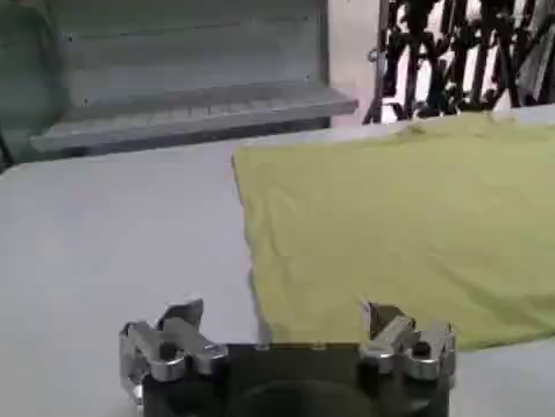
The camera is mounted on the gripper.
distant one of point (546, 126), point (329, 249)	Point (546, 126).
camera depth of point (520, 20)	1.47 metres.
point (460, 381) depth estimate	0.22 metres.
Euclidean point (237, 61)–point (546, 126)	1.00 metres.
